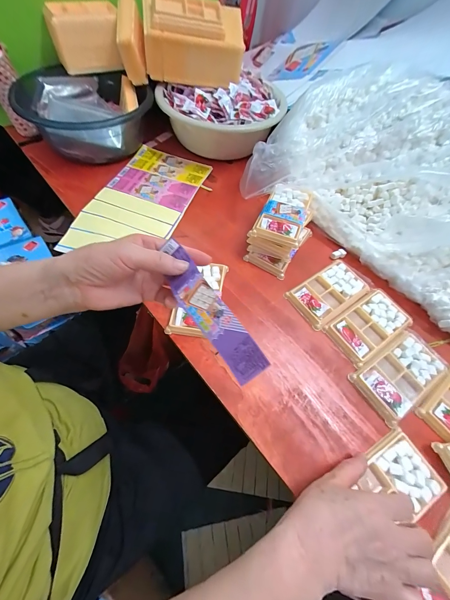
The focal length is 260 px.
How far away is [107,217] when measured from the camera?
1.618 ft

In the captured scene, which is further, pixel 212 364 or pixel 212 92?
pixel 212 92

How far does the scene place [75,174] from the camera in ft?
1.759

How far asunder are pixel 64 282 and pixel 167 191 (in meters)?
0.350

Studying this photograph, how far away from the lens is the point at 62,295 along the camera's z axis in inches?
10.29

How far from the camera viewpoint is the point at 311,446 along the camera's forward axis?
1.074 feet

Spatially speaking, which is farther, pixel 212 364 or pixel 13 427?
pixel 212 364

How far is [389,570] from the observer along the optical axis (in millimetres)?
229

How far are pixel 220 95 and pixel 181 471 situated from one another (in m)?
0.734

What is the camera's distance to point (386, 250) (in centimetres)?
45.7

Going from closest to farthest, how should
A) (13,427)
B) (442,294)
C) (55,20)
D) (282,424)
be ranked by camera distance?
(13,427) < (282,424) < (442,294) < (55,20)

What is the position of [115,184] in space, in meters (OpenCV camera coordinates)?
(-0.226, -0.239, 0.534)

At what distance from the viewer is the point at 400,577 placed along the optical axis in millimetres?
229

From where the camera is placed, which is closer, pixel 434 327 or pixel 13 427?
pixel 13 427

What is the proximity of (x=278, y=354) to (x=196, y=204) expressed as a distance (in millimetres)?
353

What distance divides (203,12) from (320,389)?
0.718 metres

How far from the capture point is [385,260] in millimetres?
450

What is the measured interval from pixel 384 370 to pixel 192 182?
49.5cm

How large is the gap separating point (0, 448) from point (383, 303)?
1.725 ft

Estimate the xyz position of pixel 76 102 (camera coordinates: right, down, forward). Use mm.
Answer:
(-296, -395, 516)

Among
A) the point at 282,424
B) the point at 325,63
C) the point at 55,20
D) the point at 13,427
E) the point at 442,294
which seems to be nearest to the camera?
the point at 13,427

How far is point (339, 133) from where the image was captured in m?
0.507

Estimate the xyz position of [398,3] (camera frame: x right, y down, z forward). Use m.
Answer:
(0.490, -0.837, 0.728)
